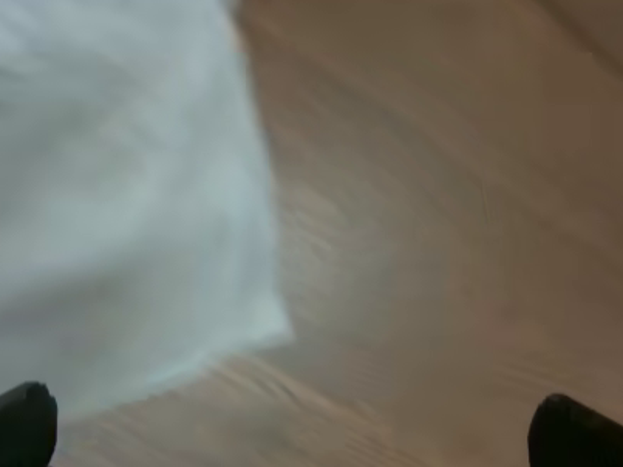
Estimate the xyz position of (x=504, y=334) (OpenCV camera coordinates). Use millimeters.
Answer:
(159, 84, 419)

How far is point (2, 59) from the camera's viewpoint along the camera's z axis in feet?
0.934

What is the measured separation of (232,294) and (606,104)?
1.268ft

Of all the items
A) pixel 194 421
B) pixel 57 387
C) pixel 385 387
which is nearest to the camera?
pixel 57 387

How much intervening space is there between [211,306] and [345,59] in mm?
202

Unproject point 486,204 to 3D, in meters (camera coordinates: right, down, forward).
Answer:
(0.142, -0.023, 0.414)

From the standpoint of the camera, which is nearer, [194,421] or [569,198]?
[194,421]

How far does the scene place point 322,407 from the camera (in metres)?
0.357

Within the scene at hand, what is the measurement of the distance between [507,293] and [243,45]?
0.938ft

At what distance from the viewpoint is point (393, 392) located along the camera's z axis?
378mm

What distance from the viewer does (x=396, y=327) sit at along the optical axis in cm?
38.0

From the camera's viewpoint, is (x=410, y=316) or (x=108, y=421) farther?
(x=410, y=316)

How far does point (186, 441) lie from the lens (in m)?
0.321

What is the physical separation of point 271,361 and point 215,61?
0.205 m

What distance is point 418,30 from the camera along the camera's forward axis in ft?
1.288

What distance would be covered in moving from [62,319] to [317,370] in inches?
6.73

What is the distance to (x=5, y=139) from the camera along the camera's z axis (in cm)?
28.5

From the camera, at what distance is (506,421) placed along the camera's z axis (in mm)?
418

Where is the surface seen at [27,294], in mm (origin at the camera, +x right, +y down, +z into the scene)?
(-167, 36, 288)

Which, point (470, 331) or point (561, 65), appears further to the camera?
point (561, 65)

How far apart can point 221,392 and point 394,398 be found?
0.435 ft

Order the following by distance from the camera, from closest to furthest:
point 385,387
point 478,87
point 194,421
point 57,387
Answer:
point 57,387, point 194,421, point 385,387, point 478,87

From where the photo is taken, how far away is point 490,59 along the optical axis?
16.48 inches
